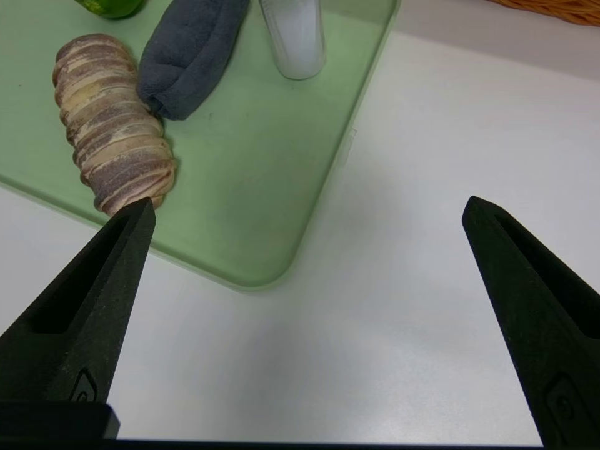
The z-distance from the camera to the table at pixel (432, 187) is 293 millimetres.
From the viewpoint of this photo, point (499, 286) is 102 millimetres away.
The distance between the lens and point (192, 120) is 319 millimetres.
